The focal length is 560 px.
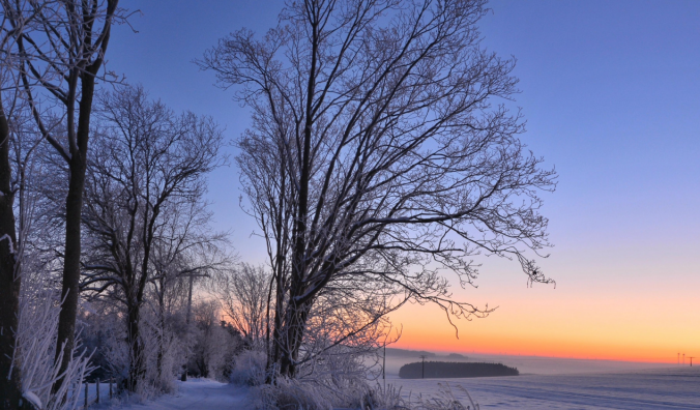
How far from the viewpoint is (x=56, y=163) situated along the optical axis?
1442 cm

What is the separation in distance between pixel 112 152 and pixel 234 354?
2806 cm

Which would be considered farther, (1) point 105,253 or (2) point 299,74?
(1) point 105,253

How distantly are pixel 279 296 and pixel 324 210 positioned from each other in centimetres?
246

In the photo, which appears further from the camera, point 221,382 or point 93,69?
point 221,382

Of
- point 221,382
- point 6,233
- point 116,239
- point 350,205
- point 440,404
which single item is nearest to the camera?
point 6,233

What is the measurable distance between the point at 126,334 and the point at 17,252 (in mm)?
13222

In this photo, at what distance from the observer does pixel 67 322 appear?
7.81 metres

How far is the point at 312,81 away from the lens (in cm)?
1266

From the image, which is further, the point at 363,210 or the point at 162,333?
the point at 162,333

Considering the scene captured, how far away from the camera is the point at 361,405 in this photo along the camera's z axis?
34.1 ft

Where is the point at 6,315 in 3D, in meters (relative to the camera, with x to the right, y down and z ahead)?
(-4.24, 1.36, 6.38)

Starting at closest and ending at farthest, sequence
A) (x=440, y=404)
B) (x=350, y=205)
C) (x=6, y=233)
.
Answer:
(x=6, y=233)
(x=440, y=404)
(x=350, y=205)

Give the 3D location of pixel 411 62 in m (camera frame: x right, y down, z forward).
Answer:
(1.23, -2.93, 11.97)

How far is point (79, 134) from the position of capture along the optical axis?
8318mm

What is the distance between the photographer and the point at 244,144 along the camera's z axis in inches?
591

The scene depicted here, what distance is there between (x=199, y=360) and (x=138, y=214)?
26.7 meters

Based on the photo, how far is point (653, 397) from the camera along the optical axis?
1742cm

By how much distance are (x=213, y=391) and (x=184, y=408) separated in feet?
33.2

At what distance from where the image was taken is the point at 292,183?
13.5 meters

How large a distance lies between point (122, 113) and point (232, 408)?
1028 centimetres

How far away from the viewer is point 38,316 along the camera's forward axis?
293 inches

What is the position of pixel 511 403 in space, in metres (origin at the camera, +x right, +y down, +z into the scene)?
(4.18, 5.24, 15.11)
